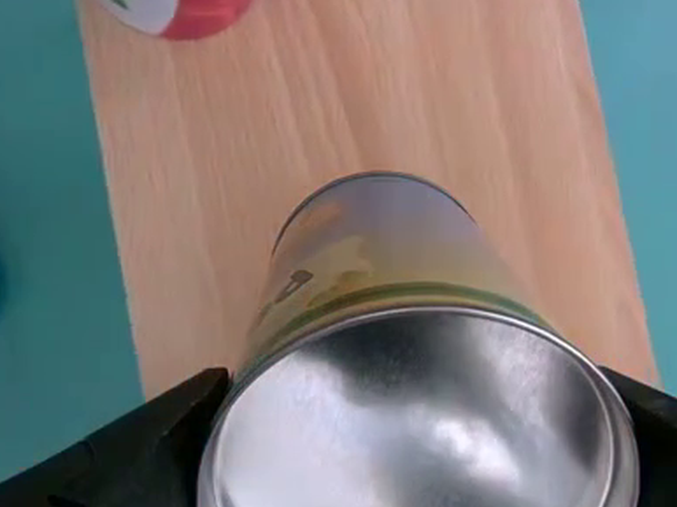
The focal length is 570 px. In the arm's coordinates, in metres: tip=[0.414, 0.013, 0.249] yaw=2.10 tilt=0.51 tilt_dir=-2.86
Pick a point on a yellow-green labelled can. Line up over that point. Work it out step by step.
Yellow-green labelled can: at (388, 269)
Going straight down, the gripper lands at: (421, 399)
Offset right in the picture ≈ -0.010 m
Offset up in the picture ≈ 0.020 m
Picture right, in the arm's axes = (cos(yaw), sin(yaw)) = (cos(2.10), sin(2.10)) = (-0.505, 0.863)
Picture up, in the arm's axes = (-sin(yaw), cos(yaw)) = (-0.863, -0.505)
Move = offset right × picture right + offset up × picture up = -0.010 × (-0.505, 0.863) + 0.020 × (-0.863, -0.505) = (-0.012, -0.019) m
New position = tip + move = (0.414, 0.013) + (-0.012, -0.019) = (0.402, -0.006) m
Distance to move = √((-0.012)² + (-0.019)²) = 0.022 m
Lined up before moving (within 0.02 m)? 0.022 ≥ 0.02, so no
